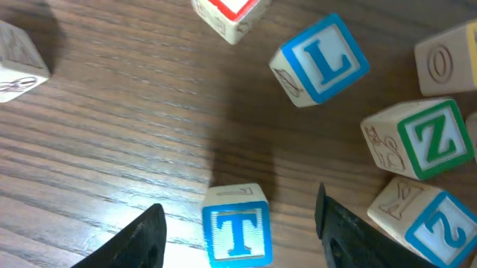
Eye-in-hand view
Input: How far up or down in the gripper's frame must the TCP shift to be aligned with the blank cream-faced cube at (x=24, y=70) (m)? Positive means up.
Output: 0.05
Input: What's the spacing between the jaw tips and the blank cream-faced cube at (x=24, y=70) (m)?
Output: 0.12
